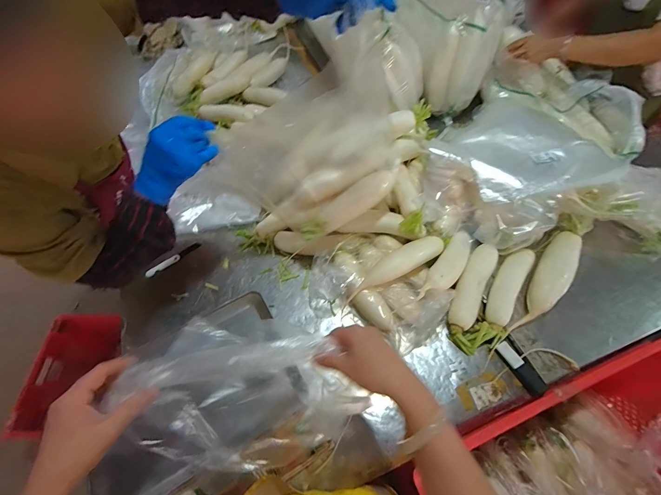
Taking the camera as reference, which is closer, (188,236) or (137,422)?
(137,422)

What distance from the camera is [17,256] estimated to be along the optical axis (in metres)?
0.482

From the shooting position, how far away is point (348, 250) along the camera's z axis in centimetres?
71.5

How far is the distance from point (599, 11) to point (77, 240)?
1486mm

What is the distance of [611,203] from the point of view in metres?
0.645

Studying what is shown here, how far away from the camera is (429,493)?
0.290m

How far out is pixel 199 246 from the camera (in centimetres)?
83.0

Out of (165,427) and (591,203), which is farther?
(591,203)

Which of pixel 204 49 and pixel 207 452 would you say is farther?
pixel 204 49

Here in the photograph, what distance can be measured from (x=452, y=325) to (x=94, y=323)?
1.418 metres

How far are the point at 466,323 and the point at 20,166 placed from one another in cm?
82.7

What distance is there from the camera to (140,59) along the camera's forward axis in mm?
1400

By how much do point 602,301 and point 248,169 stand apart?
0.942 meters

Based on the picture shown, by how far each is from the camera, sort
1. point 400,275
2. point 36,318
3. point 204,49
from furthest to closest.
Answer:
point 36,318 > point 204,49 > point 400,275

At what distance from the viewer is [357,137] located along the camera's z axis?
791 millimetres

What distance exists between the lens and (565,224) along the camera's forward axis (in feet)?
2.402

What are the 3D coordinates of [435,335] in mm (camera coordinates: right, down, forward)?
(233, 194, 669)

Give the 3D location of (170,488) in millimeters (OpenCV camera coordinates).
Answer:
(-231, 349, 437)

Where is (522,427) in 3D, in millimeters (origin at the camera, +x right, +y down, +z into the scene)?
(459, 430, 722)

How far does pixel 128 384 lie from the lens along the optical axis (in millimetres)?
364

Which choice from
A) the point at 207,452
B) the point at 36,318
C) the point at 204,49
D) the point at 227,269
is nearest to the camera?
the point at 207,452

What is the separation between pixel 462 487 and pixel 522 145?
722 mm

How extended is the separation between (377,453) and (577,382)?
417 millimetres
